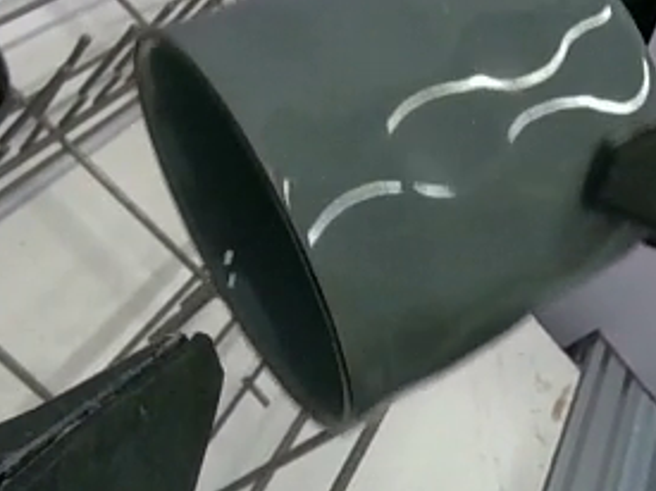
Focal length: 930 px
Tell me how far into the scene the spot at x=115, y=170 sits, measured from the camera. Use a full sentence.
From the lens, the spot at x=115, y=170 is about 537 millimetres away.
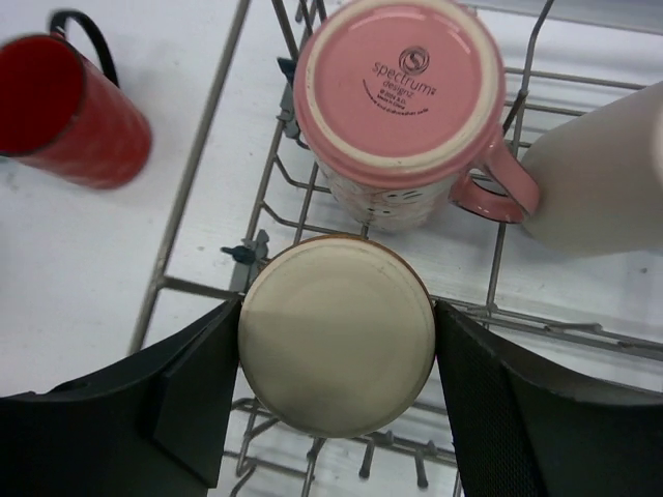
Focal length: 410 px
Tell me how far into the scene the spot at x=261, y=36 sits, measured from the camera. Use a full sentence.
From the lens, the spot at x=261, y=36 is about 352 millimetres away.
